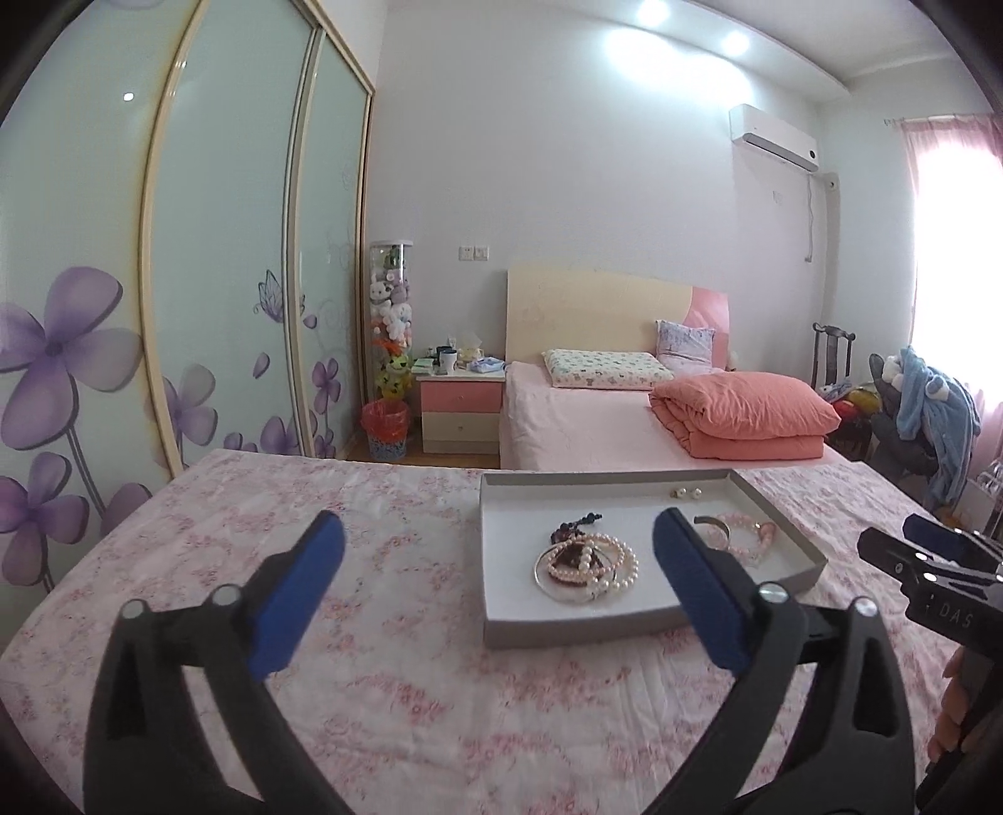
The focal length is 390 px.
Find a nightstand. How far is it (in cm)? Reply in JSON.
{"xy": [461, 405], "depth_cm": 203.6}
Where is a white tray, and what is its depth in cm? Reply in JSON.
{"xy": [524, 508], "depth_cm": 40.8}
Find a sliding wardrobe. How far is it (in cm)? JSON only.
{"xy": [193, 326], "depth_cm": 79.6}
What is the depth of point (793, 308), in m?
2.266
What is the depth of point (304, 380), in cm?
147.2
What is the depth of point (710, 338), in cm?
215.9
